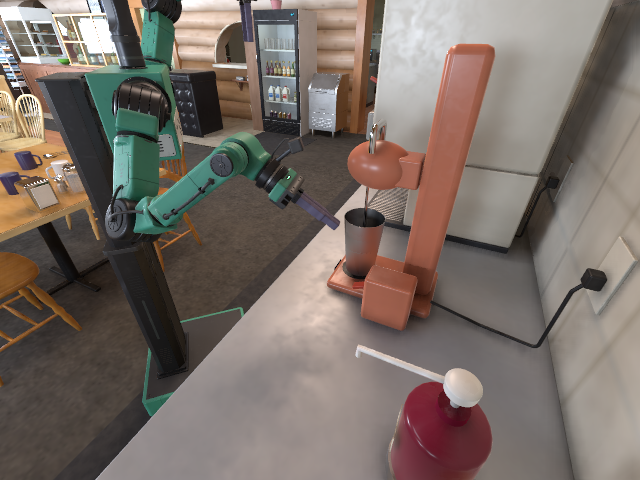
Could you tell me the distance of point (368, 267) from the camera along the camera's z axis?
0.754 m

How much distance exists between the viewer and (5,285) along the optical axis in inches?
56.34

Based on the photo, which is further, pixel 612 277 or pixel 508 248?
pixel 508 248

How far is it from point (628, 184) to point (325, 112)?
495.2cm

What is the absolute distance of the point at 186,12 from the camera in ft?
19.189

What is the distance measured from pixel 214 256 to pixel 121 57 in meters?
1.756

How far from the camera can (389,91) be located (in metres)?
0.819

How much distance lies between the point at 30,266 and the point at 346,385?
5.924 feet

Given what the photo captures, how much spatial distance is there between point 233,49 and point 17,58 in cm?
573.6

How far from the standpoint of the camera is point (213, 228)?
8.974ft

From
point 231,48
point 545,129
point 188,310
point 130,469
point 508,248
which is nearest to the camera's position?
point 130,469

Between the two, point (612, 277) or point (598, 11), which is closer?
point (612, 277)

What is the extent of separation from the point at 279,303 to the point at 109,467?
39.4cm

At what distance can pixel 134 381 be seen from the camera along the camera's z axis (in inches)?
59.68

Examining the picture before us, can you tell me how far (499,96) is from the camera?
0.723 meters

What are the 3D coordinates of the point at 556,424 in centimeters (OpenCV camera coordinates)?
(38.7, 30.2, 50.3)

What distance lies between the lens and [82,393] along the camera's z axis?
1.462m

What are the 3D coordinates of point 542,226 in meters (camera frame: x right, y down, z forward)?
(0.641, -0.039, 0.886)

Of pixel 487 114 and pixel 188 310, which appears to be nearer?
pixel 487 114

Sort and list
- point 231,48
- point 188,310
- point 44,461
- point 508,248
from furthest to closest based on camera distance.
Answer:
point 231,48
point 188,310
point 44,461
point 508,248

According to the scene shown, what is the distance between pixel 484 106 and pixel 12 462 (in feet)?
6.825

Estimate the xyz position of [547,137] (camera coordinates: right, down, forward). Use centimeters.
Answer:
(53.5, -24.1, 72.3)

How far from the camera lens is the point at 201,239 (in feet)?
8.480
